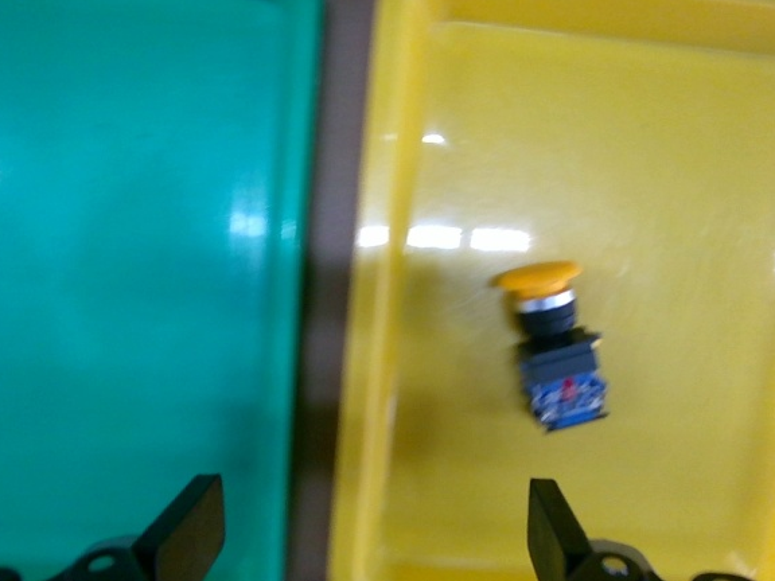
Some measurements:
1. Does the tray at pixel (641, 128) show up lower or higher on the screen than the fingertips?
Higher.
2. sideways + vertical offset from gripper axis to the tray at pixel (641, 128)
Right: 12.9 cm / up: 13.7 cm.
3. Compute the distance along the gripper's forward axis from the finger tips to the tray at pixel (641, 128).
About 11.9 cm.
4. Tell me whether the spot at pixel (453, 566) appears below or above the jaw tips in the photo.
Below.
